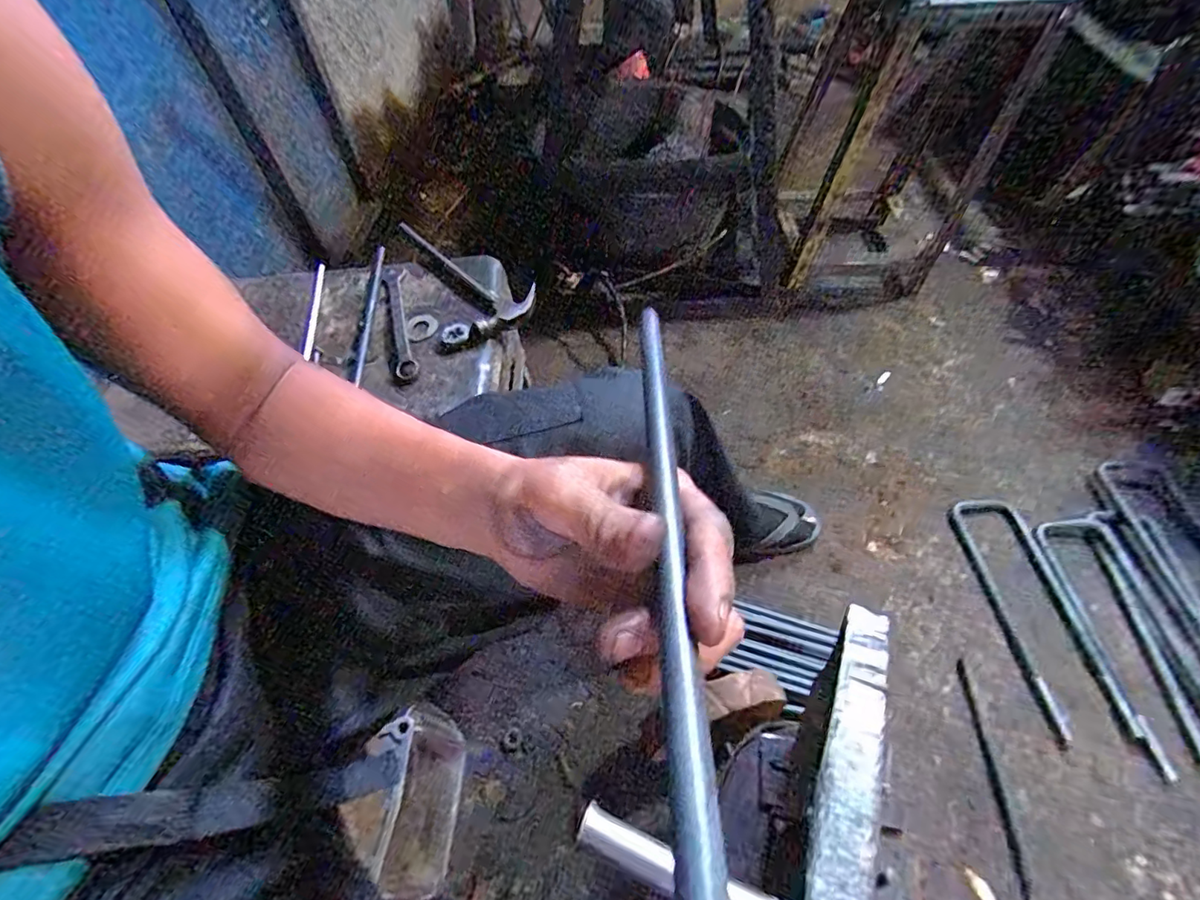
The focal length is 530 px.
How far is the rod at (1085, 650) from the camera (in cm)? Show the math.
Edge pixels: (1001, 502), (1164, 782)
Actual size ≈ 50.1 cm
Size in pixels = √((1164 − 1001)² + (782 − 502)²) = 324 px
Distance from the camera = focal length × actual size ÷ size in pixels = 530 × 50.1 ÷ 324 = 82.0 cm
